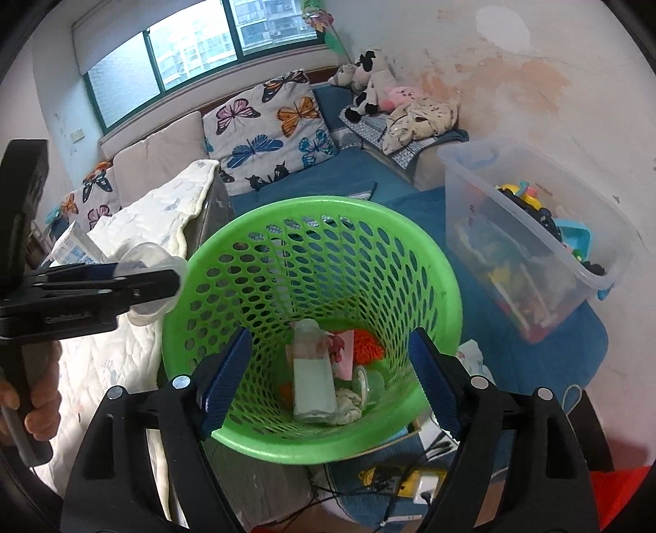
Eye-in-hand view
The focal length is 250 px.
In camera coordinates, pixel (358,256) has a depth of 315mm.
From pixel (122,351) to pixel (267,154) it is 1027mm.
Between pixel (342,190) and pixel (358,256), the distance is 629mm.
